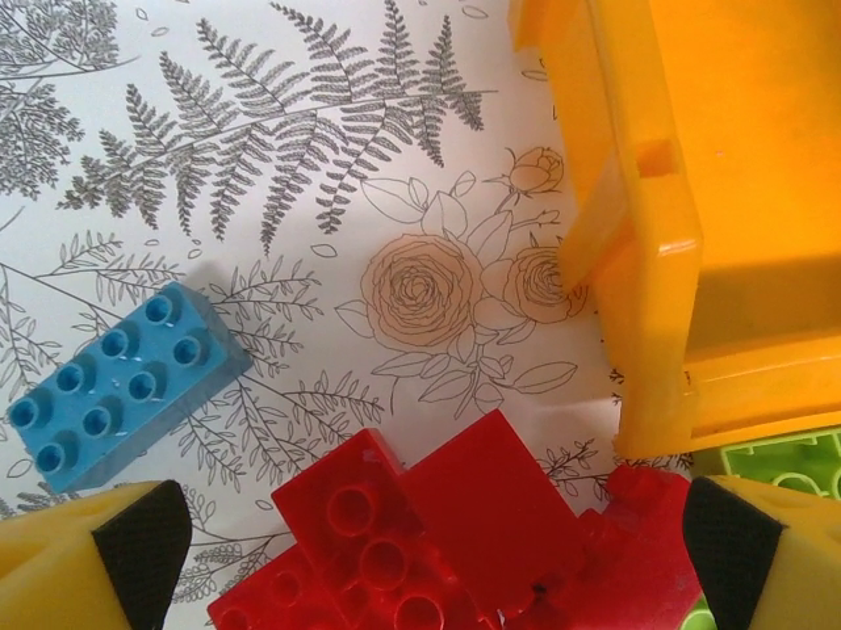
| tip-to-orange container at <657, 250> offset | 4.0cm right; 4.2cm up; 1.9cm forward |
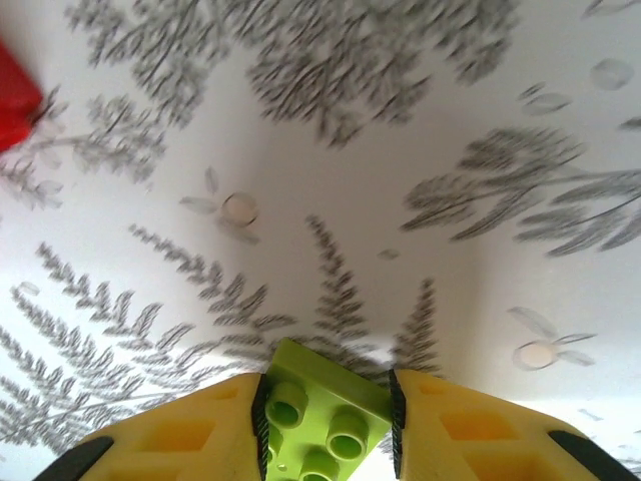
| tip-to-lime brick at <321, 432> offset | 0.2cm left; 1.2cm down; 0.3cm back |
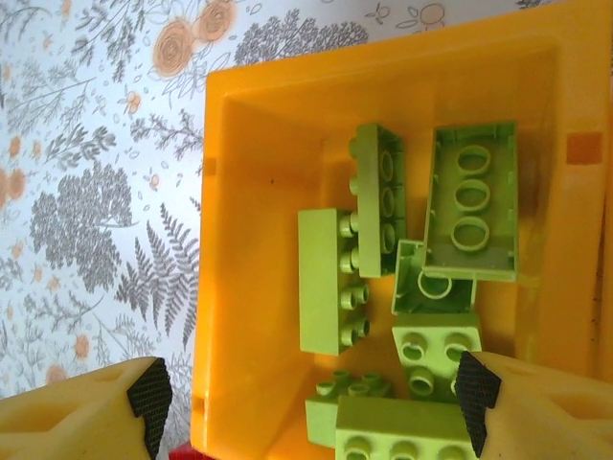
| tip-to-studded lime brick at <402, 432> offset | 3.2cm right; 4.7cm down; 1.8cm forward |
